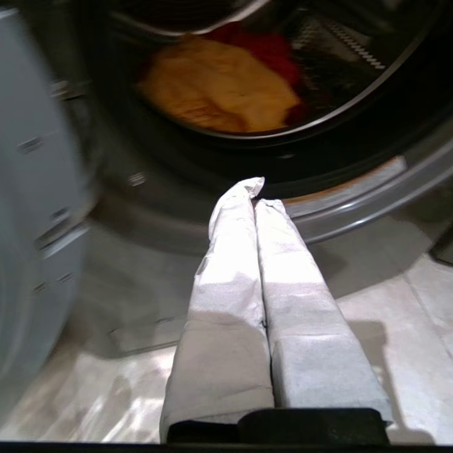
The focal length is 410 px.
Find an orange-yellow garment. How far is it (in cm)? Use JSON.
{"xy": [207, 82], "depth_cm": 61.5}
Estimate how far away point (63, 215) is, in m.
0.258
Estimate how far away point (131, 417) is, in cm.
68.7
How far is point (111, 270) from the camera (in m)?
0.463
